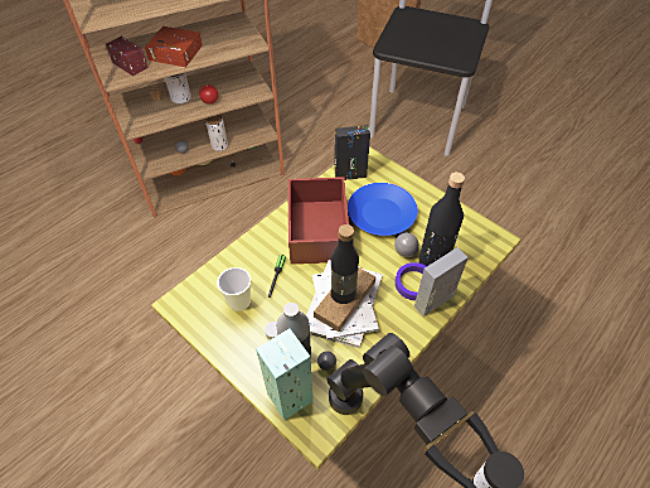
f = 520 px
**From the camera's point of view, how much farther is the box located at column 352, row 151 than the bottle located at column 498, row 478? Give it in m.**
0.73m

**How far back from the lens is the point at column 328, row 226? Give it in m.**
1.39m

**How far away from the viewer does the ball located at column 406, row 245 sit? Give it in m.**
1.28m

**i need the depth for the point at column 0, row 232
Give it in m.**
2.21m

